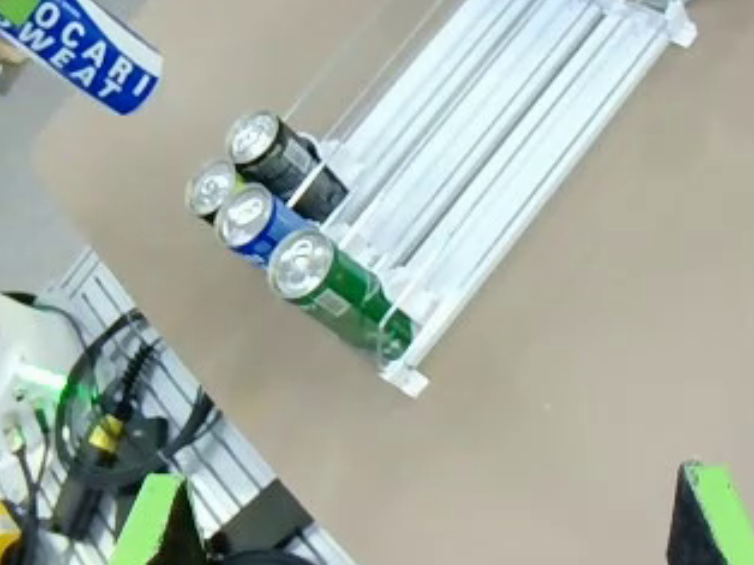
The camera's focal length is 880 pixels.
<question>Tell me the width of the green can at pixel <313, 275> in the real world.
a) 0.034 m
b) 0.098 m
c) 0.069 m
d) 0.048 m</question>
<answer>d</answer>
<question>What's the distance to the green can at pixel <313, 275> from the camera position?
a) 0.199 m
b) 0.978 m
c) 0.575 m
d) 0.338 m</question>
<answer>c</answer>
